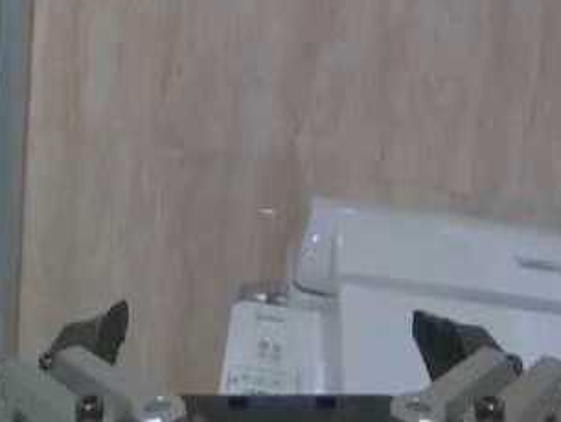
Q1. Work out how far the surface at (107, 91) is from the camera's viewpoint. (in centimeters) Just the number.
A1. 73.3

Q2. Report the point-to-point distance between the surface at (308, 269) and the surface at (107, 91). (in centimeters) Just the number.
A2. 30.6

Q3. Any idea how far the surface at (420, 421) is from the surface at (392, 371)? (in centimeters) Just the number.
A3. 33.8

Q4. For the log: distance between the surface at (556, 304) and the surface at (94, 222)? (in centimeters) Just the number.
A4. 53.3

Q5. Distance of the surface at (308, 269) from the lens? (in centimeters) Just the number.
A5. 64.2

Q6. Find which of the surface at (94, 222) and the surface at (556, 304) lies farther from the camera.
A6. surface at (94, 222)

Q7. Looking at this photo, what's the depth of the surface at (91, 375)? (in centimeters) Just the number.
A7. 13.4

